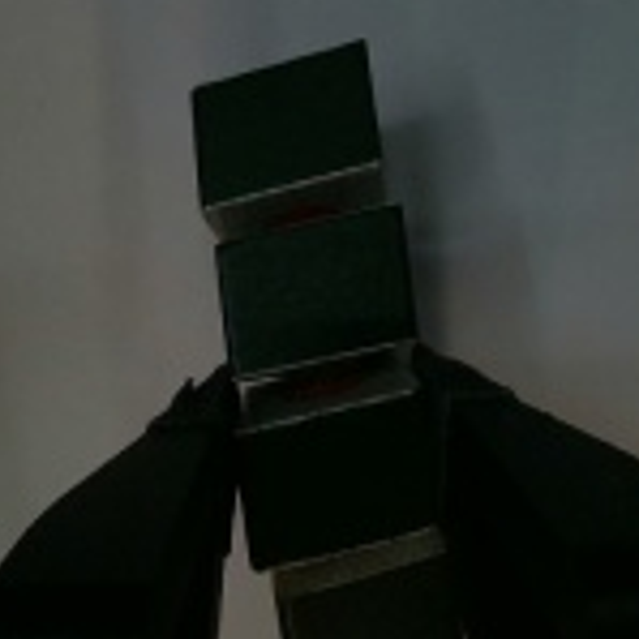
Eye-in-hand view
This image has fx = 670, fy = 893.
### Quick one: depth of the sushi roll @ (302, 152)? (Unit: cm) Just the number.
12.2

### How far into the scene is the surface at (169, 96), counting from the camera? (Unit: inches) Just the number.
7.2

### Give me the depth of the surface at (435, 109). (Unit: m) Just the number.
0.168

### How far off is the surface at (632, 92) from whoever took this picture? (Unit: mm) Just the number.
157

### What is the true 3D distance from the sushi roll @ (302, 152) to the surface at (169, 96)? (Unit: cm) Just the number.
7.6

